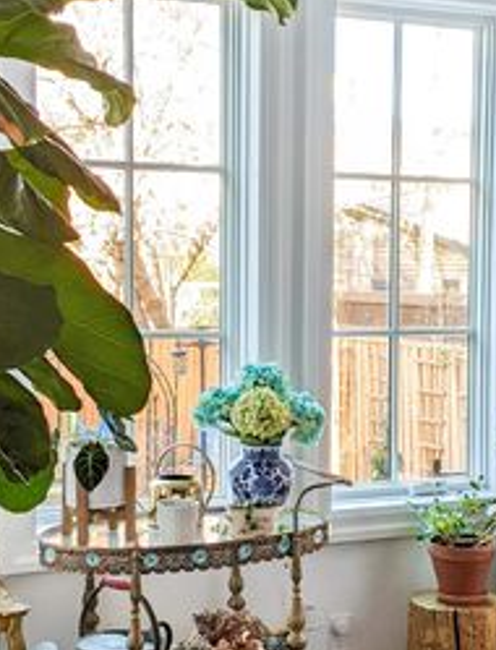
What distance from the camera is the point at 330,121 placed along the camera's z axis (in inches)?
160

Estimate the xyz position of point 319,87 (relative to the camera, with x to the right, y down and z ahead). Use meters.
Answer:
(0.22, -0.73, 4.04)

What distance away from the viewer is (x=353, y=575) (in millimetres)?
4171

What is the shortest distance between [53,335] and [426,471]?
11.2 ft

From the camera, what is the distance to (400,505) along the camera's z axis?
420cm

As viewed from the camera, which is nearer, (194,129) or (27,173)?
(27,173)

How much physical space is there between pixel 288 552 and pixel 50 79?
5.01 ft

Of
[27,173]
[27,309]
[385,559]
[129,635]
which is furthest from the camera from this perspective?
[385,559]

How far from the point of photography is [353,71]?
4.21 metres

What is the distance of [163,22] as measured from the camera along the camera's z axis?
3999 millimetres

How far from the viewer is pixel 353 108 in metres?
4.21

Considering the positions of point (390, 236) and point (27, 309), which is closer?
point (27, 309)

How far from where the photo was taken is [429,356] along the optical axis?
436 centimetres

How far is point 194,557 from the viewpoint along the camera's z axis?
11.1 feet

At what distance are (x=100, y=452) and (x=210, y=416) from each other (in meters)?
0.33

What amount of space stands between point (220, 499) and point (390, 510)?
0.55 m

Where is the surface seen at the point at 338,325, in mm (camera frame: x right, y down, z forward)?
(288, 0, 4194)

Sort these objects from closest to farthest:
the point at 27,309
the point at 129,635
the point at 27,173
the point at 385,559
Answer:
the point at 27,309 → the point at 27,173 → the point at 129,635 → the point at 385,559

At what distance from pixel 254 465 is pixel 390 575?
850 millimetres

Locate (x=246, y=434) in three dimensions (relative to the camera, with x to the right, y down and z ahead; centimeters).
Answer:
(0, 30, 359)

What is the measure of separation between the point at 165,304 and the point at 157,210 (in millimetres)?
285

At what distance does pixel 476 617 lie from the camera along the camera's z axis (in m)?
3.96
